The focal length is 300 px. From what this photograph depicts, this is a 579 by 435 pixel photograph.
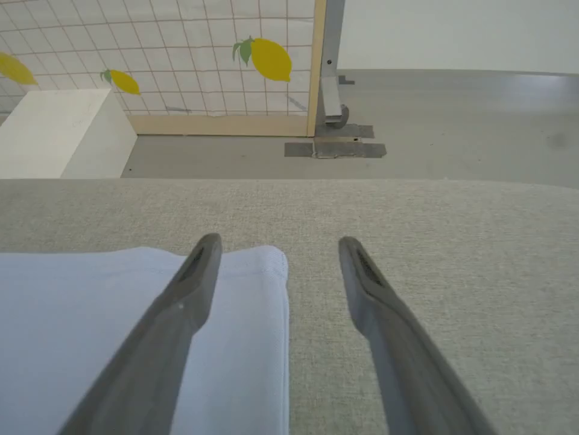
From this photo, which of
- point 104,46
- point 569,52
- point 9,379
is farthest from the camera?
point 569,52

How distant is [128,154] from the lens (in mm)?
739

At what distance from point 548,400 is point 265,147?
686 millimetres

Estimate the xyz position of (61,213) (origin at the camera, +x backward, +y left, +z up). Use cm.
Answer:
(-21.7, 17.5, 0.3)

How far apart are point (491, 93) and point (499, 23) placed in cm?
20.6

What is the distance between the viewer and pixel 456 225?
0.723 feet

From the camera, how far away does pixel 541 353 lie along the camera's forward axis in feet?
0.547

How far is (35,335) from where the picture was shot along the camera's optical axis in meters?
0.159

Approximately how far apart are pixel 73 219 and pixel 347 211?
0.673 ft

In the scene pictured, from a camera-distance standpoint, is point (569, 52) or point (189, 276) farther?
point (569, 52)

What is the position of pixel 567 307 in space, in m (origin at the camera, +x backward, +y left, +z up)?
(-0.183, -0.167, -0.054)

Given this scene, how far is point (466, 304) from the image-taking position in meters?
0.182

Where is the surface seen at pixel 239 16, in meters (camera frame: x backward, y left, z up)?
(-0.530, 0.090, 0.365)

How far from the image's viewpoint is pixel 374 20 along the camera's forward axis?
27.46 inches

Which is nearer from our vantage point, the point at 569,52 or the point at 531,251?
the point at 531,251

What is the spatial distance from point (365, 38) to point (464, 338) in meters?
0.761

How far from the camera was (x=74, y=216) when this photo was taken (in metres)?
0.215

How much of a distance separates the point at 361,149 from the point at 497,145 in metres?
0.353

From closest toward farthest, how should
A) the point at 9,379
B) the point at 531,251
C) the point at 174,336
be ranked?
the point at 174,336 < the point at 9,379 < the point at 531,251

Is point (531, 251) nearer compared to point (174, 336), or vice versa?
point (174, 336)

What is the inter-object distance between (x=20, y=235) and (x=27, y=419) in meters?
0.127

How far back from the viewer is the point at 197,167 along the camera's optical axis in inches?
28.62

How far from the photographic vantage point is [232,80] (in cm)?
63.5
